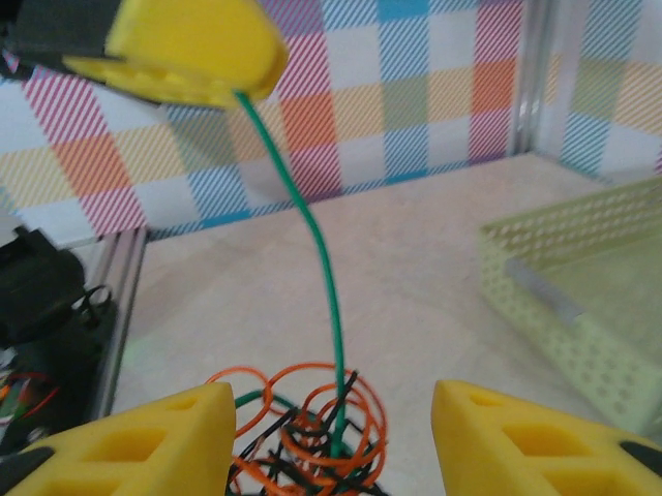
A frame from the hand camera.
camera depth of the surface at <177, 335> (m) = 0.449
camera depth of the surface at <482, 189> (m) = 0.651
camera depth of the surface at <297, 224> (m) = 0.630
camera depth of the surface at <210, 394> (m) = 0.082
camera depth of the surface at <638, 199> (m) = 0.449
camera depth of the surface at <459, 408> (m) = 0.075
